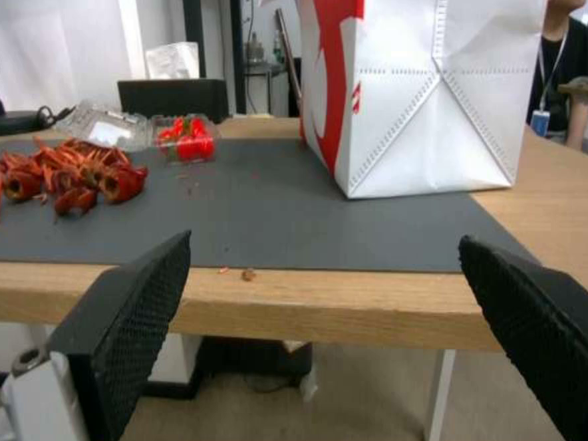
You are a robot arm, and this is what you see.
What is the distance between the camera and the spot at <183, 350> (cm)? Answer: Maybe 115.5cm.
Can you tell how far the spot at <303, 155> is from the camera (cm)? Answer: Close to 49.8cm.
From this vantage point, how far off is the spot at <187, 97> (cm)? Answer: Roughly 74.9cm from the viewpoint.
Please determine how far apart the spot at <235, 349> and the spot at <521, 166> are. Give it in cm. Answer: About 110.3cm, straight-line.
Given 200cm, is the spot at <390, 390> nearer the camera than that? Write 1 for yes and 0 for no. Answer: 1
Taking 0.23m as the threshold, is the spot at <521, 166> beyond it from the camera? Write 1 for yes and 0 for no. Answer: 1
